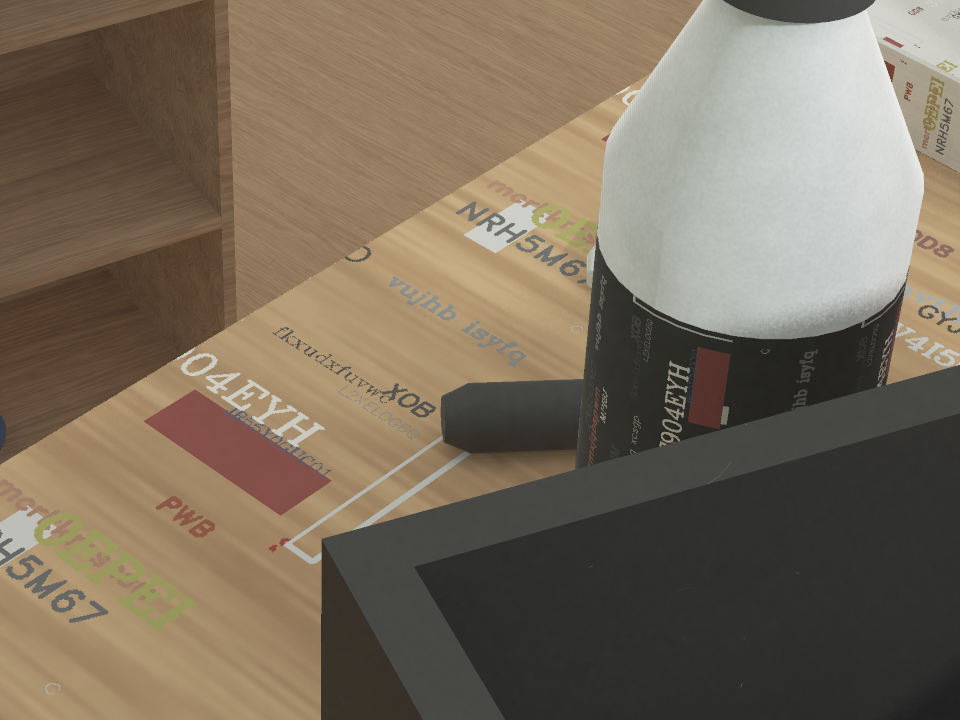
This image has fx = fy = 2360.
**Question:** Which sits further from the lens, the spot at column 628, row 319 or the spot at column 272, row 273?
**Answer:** the spot at column 272, row 273

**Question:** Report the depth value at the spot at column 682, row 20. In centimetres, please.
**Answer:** 243.8 cm

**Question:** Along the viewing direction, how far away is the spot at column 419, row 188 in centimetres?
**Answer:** 218.5 cm

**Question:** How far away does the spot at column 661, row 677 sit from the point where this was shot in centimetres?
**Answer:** 29.4 cm

